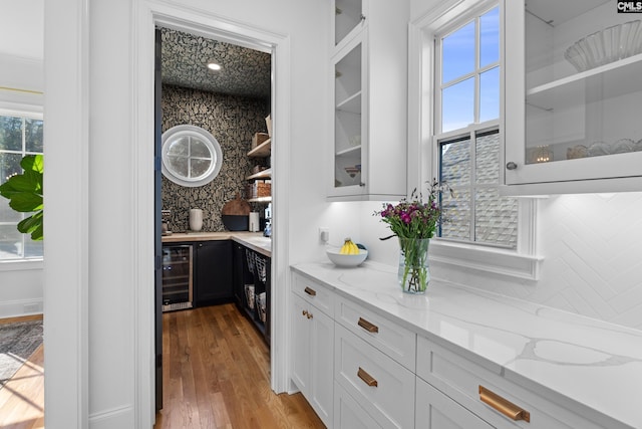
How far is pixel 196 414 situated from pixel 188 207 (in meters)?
2.96

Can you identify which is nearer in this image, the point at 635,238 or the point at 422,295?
the point at 635,238

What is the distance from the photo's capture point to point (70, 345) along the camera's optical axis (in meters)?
1.58

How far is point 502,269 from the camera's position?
1454 millimetres

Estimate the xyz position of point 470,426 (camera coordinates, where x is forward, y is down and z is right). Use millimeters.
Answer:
(938, 619, 439)

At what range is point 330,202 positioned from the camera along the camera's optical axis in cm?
235

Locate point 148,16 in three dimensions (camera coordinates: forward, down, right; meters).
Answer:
(1.80, -1.11, -0.97)

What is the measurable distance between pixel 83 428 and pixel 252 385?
3.24 feet

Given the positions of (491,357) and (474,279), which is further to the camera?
(474,279)

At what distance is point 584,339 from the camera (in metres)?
1.02

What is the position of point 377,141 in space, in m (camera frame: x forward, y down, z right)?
(1.89, -0.43, 0.33)

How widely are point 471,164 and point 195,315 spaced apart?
10.9ft

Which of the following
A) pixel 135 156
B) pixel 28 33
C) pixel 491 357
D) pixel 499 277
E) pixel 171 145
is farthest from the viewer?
pixel 171 145

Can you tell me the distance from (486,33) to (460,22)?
176 millimetres

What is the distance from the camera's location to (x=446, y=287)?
65.0 inches

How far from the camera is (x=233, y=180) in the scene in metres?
4.65

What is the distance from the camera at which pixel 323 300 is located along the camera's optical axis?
5.88 ft

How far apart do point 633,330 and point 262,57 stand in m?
3.52

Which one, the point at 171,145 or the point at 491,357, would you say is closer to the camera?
the point at 491,357

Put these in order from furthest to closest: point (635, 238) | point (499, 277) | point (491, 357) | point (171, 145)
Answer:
point (171, 145)
point (499, 277)
point (635, 238)
point (491, 357)

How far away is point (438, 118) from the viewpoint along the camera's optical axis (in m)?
1.91

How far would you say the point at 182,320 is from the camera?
351 cm

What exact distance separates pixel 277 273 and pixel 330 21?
1.83 metres
